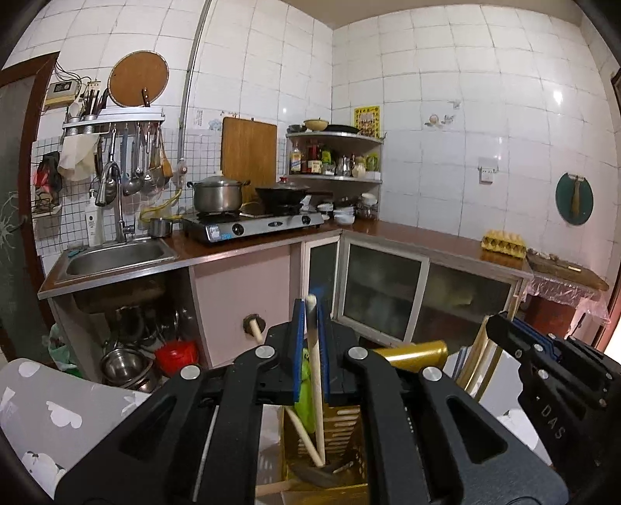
The point at [418, 385] lies at roughly 62 millimeters from the camera.
In camera coordinates, the point at [139, 314] has a depth of 860 millimeters.
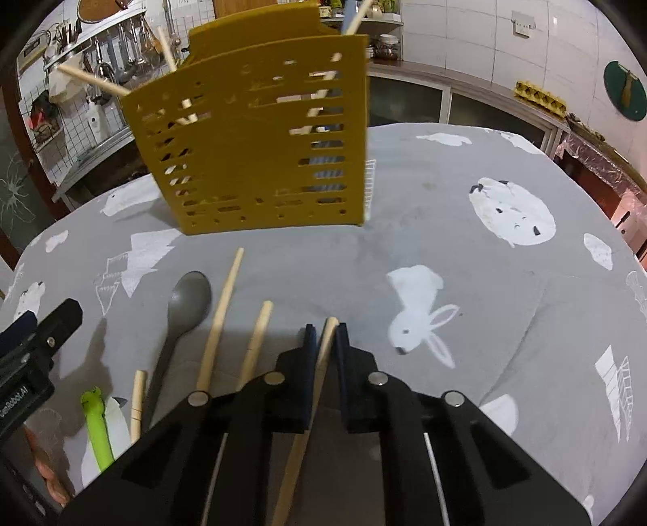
The point at [123, 309] lies at roughly 142 millimeters from the camera.
In camera coordinates, the point at [290, 155] has a depth of 137 millimeters.
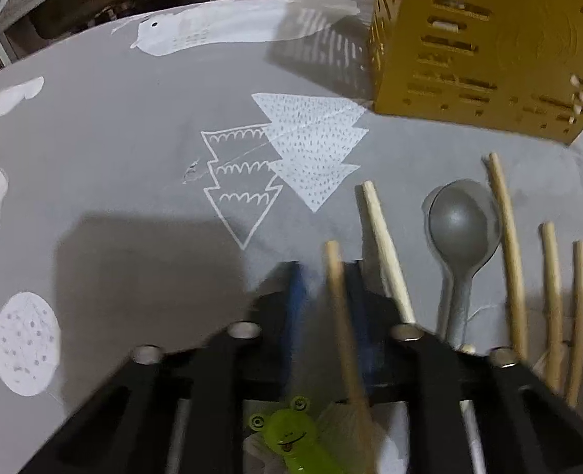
The point at [446, 98] lies at roughly 141 millimeters from the camera.
In camera coordinates, the point at [535, 56] has a depth of 101 millimeters.
